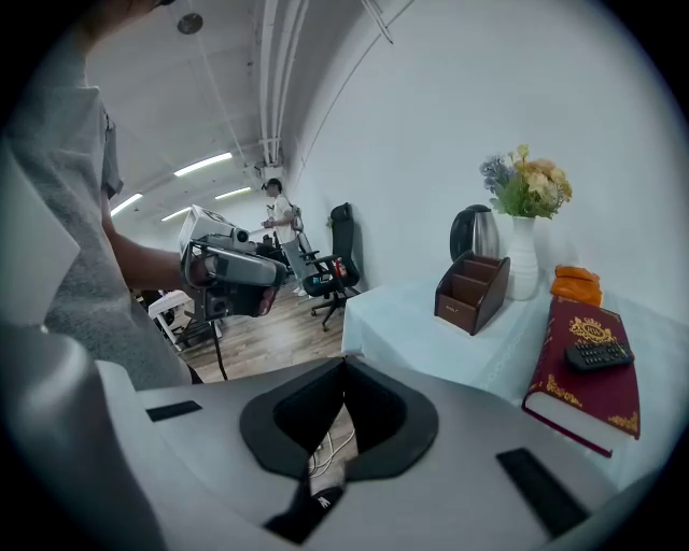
Pixel (484, 351) has a depth from the camera of 0.219m.
The kettle near (474, 228) appears at a camera distance of 0.426m.
Of pixel (339, 163) and pixel (379, 230), the one with the larger depth is pixel (339, 163).
The distance from the kettle near (474, 228) to pixel (328, 205) is 1.894m.
From the camera's viewpoint, the closer of pixel (323, 286) and pixel (254, 298) is pixel (254, 298).
